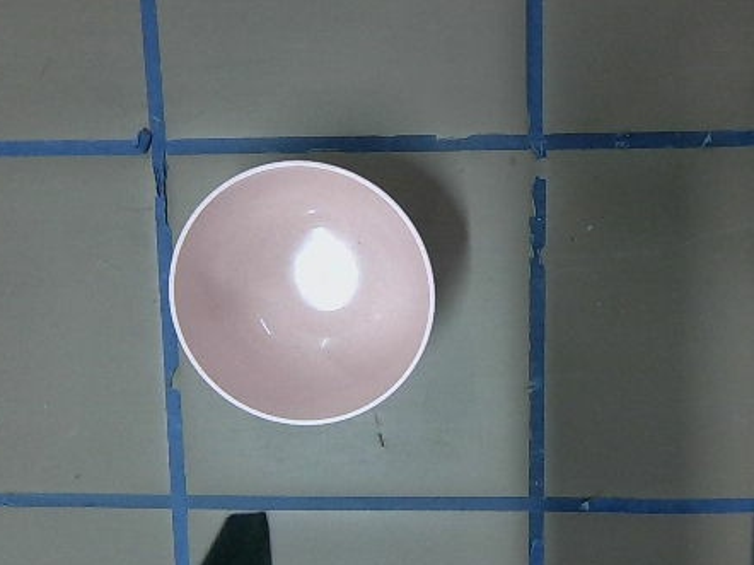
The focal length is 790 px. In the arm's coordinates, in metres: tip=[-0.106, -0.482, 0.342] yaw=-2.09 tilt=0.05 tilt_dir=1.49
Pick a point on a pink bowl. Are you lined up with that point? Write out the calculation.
Pink bowl: pixel (301, 270)
Going straight down, the gripper lands at: (489, 268)
Error right in the picture: about -0.119 m
Error up in the picture: about -0.001 m
Picture right, in the arm's axes = (cos(yaw), sin(yaw)) = (cos(-2.09), sin(-2.09)) = (-0.496, -0.868)
Picture up, in the arm's axes = (-sin(yaw), cos(yaw)) = (0.868, -0.496)
Move = error right * picture right + error up * picture up = -0.119 * (-0.496, -0.868) + (-0.001) * (0.868, -0.496) = (0.058, 0.104) m
Goal = tip + move = (-0.106, -0.482) + (0.058, 0.104) = (-0.048, -0.378) m
Length of the move = sqrt(0.058^2 + 0.104^2) = 0.119 m
Lined up (within 0.02 m)? 0.119 >= 0.02, so no
